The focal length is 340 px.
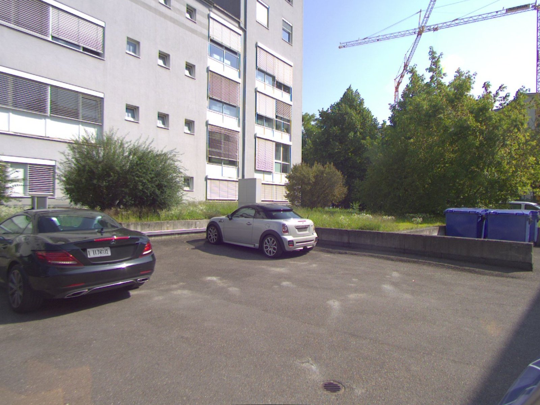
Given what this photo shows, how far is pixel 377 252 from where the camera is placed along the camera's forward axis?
899 cm

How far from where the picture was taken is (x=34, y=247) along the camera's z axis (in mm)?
4223

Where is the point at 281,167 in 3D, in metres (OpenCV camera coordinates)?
(0.94, -2.56, 25.63)

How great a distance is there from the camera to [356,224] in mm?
10370

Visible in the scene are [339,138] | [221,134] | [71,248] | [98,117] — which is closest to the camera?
[71,248]

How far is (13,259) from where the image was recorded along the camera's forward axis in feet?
14.6

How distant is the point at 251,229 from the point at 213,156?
1177 cm

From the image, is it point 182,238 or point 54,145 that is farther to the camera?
point 54,145

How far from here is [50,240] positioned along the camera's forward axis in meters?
4.32

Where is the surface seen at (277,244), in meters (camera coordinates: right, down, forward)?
(0.20, 1.05, 8.74)

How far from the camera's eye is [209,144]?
77.9ft

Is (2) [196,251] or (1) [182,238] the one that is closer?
(2) [196,251]

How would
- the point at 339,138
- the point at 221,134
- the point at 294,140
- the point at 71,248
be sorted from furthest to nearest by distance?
the point at 339,138
the point at 294,140
the point at 221,134
the point at 71,248

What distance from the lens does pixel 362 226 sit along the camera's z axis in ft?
34.0

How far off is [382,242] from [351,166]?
25.6m

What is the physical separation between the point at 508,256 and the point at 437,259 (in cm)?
141

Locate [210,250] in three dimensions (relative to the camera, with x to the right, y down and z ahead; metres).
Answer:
(-1.66, 1.30, 9.41)

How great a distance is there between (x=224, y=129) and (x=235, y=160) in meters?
2.42

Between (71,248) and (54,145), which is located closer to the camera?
(71,248)

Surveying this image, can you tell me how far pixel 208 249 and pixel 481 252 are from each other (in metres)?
6.85

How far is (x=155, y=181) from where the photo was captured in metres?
10.9

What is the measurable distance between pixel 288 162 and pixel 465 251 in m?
19.3

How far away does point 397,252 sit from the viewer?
879 centimetres
